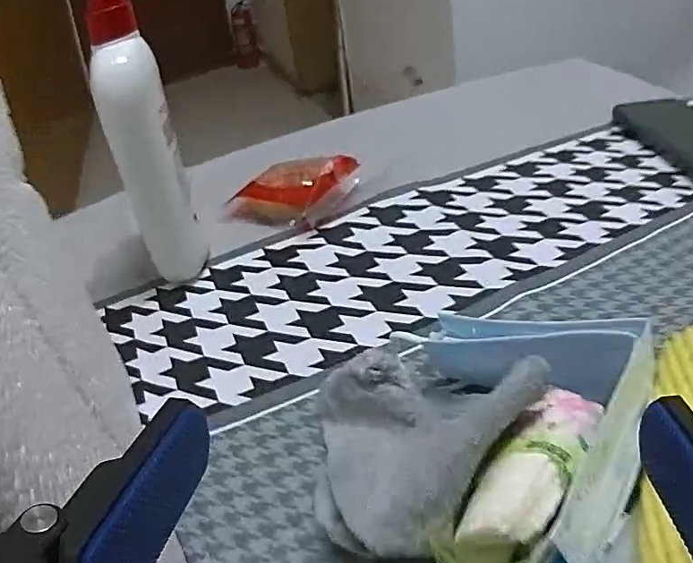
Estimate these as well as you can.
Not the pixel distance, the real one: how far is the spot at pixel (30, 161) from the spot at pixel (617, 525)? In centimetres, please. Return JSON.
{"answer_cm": 204.0}
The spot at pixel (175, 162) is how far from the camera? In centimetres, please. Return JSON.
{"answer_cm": 30.0}
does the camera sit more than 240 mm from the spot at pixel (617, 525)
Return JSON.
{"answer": false}
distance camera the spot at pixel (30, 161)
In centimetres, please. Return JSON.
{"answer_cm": 171.0}
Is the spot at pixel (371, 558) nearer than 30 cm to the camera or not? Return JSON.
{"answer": true}
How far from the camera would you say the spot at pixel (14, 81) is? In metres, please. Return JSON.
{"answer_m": 1.666}
